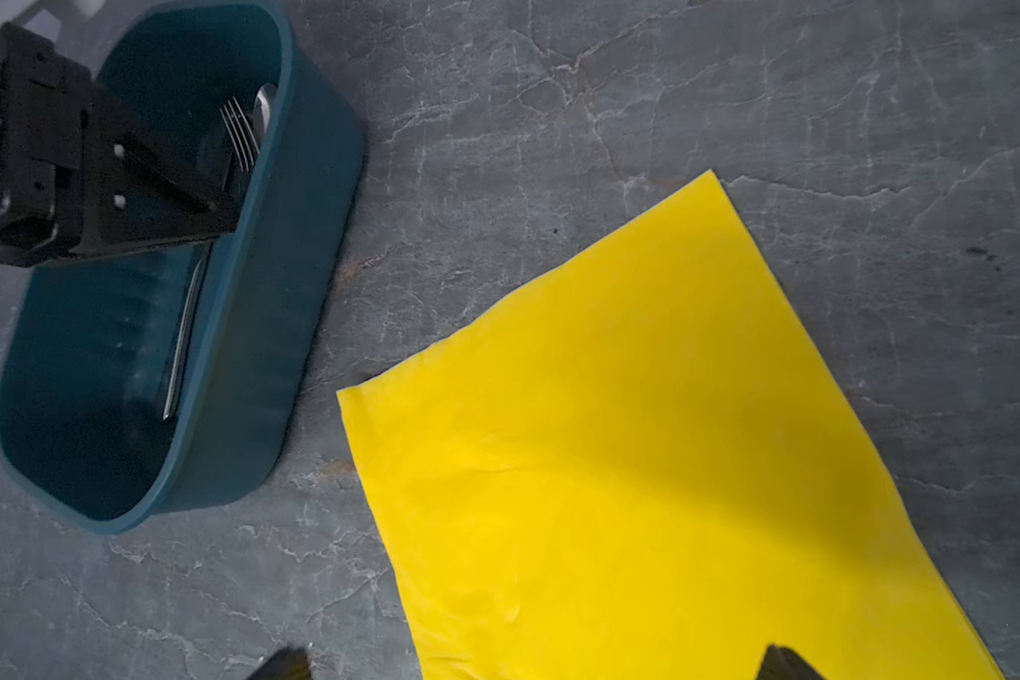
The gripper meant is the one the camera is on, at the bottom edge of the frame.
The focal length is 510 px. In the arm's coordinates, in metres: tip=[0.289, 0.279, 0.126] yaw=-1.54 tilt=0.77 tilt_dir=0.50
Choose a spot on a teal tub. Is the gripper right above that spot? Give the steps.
Teal tub: pixel (110, 465)
Where the gripper would land: (643, 583)
Error right in the image ≈ -0.279 m
Error up in the image ≈ 0.046 m
Image right, in the arm's axes = (cos(yaw), sin(yaw)) = (cos(-1.54), sin(-1.54)) = (0.031, -1.000)
Image up, in the arm's axes = (-sin(yaw), cos(yaw)) = (1.000, 0.031)
Move = error right × image right + error up × image up = -0.279 × (0.031, -1.000) + 0.046 × (1.000, 0.031) = (0.037, 0.280) m
Target = tip + move = (0.289, 0.279) + (0.037, 0.280) = (0.326, 0.559) m
Distance to move = √(0.037² + 0.280²) = 0.282 m
Lined up (within 0.02 m)? 0.282 ≥ 0.02, so no
